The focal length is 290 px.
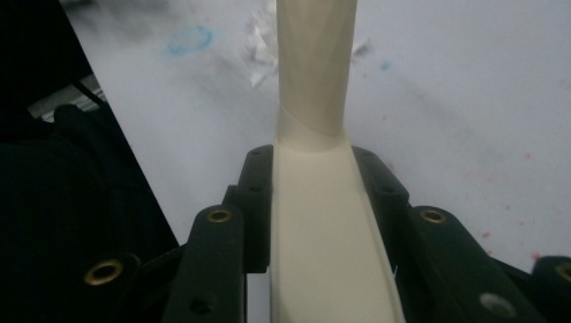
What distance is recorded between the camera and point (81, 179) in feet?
0.897

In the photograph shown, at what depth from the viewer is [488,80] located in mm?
242

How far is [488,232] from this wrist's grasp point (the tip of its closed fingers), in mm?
145

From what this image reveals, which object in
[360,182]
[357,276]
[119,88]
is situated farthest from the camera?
[119,88]

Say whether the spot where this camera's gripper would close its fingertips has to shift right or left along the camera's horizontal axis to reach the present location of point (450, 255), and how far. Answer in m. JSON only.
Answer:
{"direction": "right", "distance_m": 0.025}

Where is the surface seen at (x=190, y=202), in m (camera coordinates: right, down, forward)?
(-0.071, 0.030, 0.222)

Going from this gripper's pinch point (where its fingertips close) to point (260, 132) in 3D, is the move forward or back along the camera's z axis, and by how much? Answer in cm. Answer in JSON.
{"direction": "forward", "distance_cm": 13.3}

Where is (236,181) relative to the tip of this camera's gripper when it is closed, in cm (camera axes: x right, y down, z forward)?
(-4.5, 0.6, 11.0)

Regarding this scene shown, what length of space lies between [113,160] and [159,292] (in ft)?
0.909

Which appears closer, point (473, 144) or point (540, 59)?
point (473, 144)

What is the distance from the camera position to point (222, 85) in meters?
0.278

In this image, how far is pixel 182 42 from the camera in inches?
12.57

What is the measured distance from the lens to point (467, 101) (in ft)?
0.768

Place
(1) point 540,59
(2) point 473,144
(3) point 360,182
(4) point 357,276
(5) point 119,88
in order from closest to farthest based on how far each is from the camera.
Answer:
(4) point 357,276 < (3) point 360,182 < (2) point 473,144 < (1) point 540,59 < (5) point 119,88

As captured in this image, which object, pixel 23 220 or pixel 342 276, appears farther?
pixel 23 220

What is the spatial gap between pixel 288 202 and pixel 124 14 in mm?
398

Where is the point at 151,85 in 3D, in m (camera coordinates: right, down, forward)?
(-0.133, -0.077, 0.292)

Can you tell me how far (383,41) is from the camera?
0.280m

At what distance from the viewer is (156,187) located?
232mm

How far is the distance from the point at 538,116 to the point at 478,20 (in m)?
0.117

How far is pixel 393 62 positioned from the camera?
0.869ft

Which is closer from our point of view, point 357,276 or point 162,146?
point 357,276

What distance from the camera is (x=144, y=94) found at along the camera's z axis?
11.29 inches

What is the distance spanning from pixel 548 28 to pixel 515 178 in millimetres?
166

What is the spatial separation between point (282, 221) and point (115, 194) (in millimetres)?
248

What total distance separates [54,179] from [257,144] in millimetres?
188

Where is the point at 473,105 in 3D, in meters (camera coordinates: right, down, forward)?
(0.151, -0.045, 0.232)
